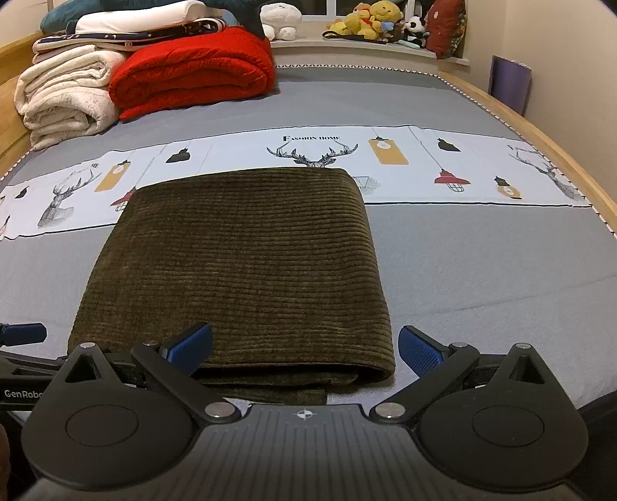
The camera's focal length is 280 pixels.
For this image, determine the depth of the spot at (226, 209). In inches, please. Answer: 14.7 inches.
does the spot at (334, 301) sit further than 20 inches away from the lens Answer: No.
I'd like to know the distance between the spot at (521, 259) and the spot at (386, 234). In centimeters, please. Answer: 22.1 centimeters.
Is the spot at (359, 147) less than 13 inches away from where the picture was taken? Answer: No.
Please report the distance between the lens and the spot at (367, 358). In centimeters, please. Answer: 24.6 centimeters.
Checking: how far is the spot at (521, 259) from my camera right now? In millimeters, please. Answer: 352 millimeters.
